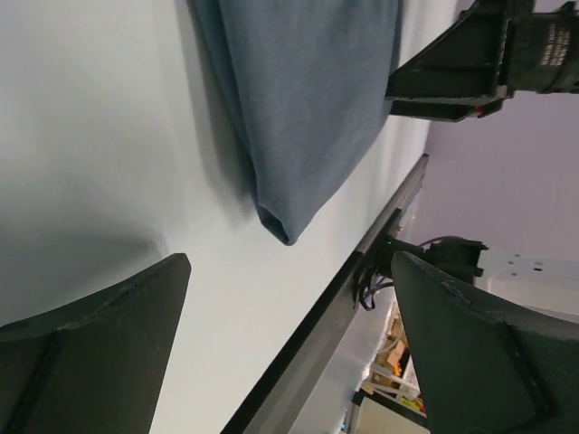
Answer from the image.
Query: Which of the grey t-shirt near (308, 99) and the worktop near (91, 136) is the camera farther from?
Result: the grey t-shirt
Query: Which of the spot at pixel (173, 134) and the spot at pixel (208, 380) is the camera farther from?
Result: the spot at pixel (208, 380)
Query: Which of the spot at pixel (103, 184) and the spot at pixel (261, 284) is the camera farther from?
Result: the spot at pixel (261, 284)
